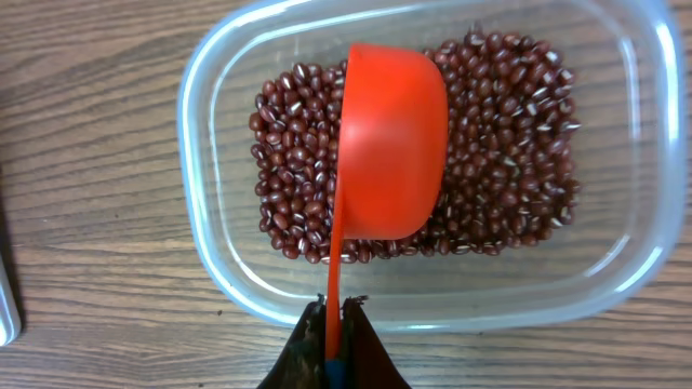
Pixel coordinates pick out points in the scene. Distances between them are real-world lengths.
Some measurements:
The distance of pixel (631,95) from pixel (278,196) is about 17 centimetres.
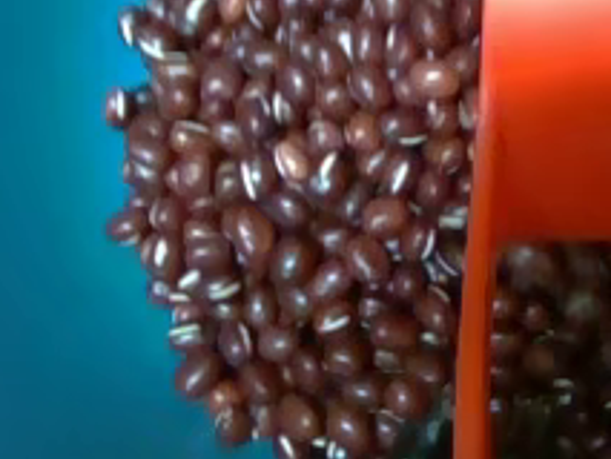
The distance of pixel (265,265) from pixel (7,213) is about 4 centimetres.
